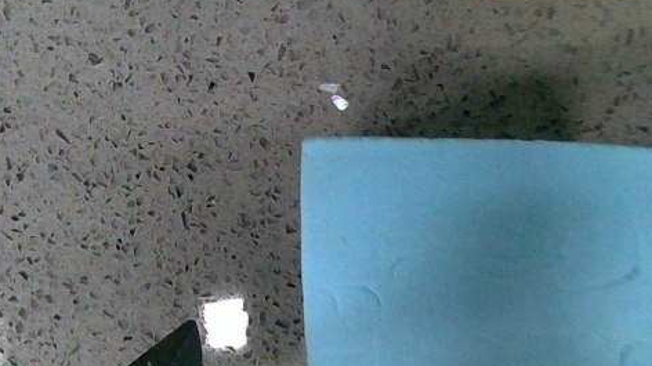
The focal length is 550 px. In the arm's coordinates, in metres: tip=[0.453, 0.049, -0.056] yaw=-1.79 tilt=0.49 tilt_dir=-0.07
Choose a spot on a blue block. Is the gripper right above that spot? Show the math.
Blue block: pixel (502, 330)
Going straight down, the gripper lands at: (413, 335)
Gap right in the picture: about 0.012 m
Gap up in the picture: about 0.008 m
Picture right, in the arm's axes = (cos(yaw), sin(yaw)) = (cos(-1.79), sin(-1.79)) = (-0.217, -0.976)
Picture up, in the arm's axes = (-sin(yaw), cos(yaw)) = (0.976, -0.217)
Move = gap right * picture right + gap up * picture up = 0.012 * (-0.217, -0.976) + 0.008 * (0.976, -0.217) = (0.005, -0.013) m
Goal = tip + move = (0.453, 0.049) + (0.005, -0.013) = (0.458, 0.036) m
Distance to move = sqrt(0.005^2 + (-0.013)^2) = 0.014 m
Lined up (within 0.02 m)? 0.014 < 0.02, so yes
